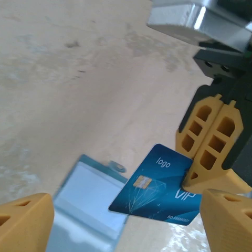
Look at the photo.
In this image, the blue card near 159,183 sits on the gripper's right.
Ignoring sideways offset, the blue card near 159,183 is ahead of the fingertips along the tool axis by 3.3 cm.
